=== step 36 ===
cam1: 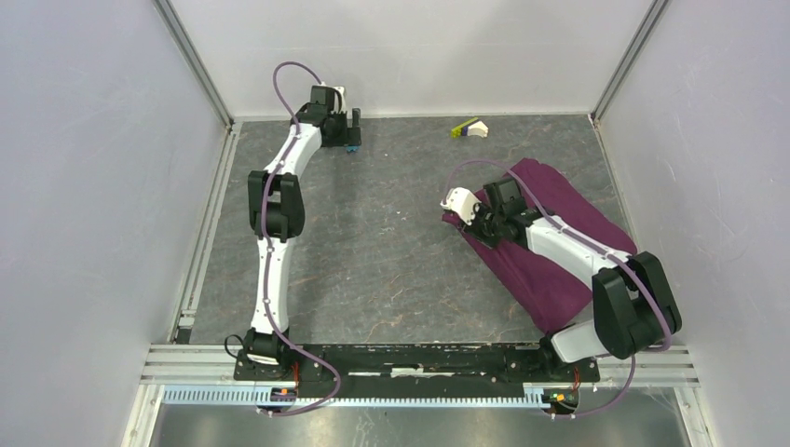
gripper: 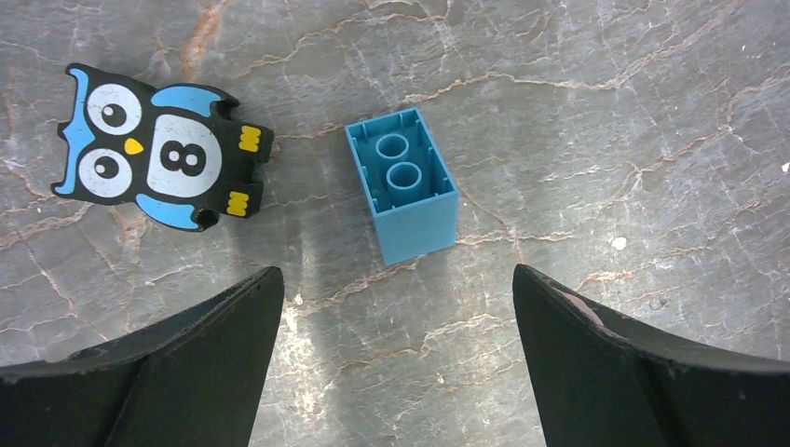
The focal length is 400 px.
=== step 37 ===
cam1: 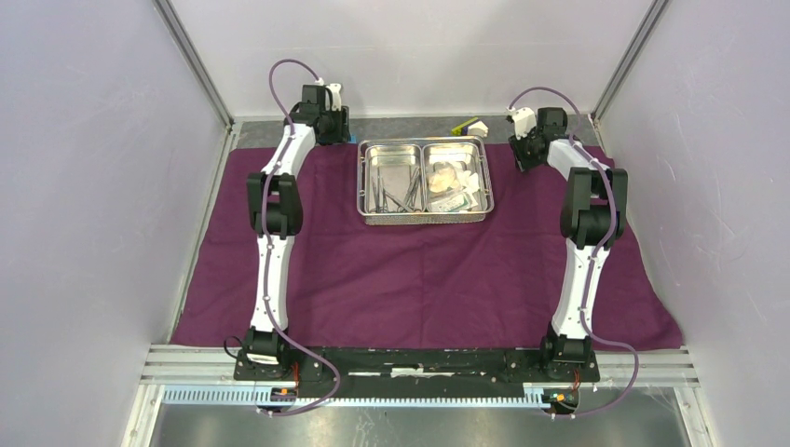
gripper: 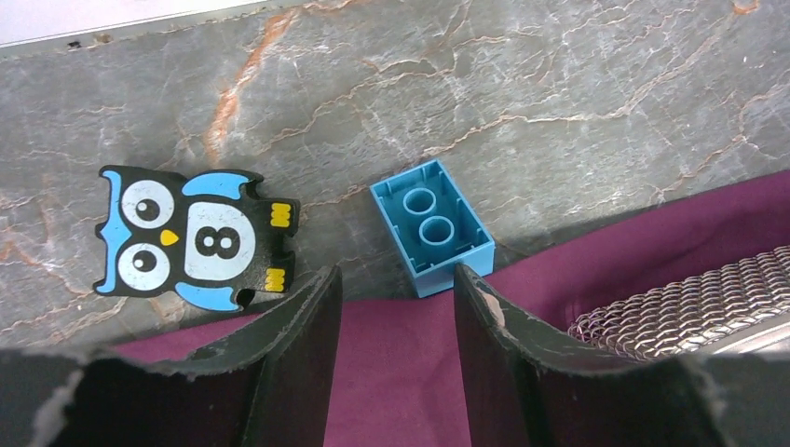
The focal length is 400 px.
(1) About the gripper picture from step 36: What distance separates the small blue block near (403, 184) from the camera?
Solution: 158 mm
